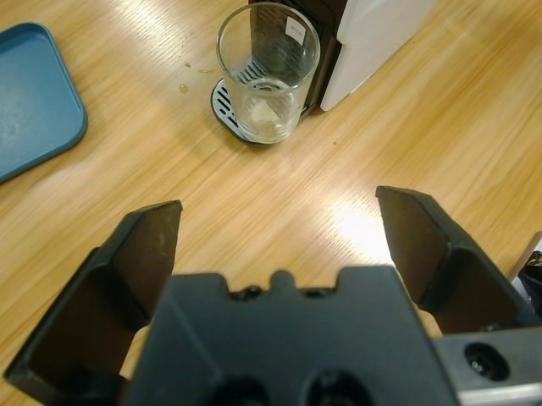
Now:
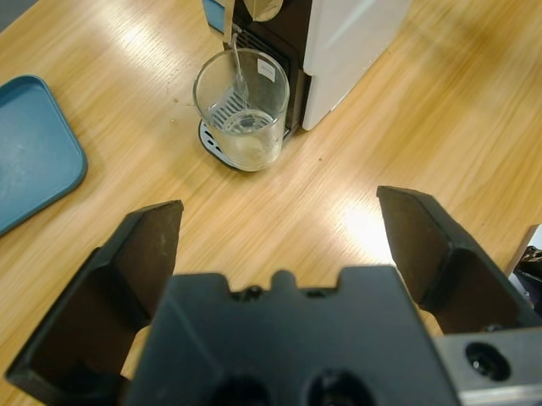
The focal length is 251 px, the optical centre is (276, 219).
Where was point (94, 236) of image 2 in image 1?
[89, 200]
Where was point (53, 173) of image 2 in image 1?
[50, 129]
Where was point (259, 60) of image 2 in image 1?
[289, 18]
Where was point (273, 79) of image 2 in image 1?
[301, 42]
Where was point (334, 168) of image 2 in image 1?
[349, 154]
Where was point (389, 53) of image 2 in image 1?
[414, 42]
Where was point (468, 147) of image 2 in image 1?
[484, 147]
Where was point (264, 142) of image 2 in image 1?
[282, 112]
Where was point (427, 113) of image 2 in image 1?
[446, 108]
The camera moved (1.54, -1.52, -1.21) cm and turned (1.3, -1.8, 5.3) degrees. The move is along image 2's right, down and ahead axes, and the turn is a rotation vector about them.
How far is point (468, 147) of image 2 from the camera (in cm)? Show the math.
In image 1: (484, 147)
Lens distortion: small
With the camera's turn undone = (484, 147) rotated by (-1.3, 1.8, -5.3) degrees = (489, 132)
Parallax in x = 489 − 468 = 21 px
Pixels from centre = 489 − 276 = 213 px
Depth = (focal length × move right − pixels from centre × move ahead) / parallax = (251 × 1.54 − 213 × (-1.21)) / 21 = (386.54 − (-257.73)) / 21 = 644.27 / 21 = 30.7 cm
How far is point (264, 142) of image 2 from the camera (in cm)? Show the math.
In image 1: (282, 112)
Lens distortion: small
With the camera's turn undone = (282, 112) rotated by (-1.3, 1.8, -5.3) degrees = (280, 118)
Parallax in y = 118 − 142 = -24 px
Pixels from centre = 118 − 219 = -101 px
Depth = (focal length × move down − pixels from centre × move ahead) / parallax = (251 × (-1.52) − (-101) × (-1.21)) / (-24) = (-381.52 − 122.21) / (-24) = -503.73 / (-24) = 21.0 cm
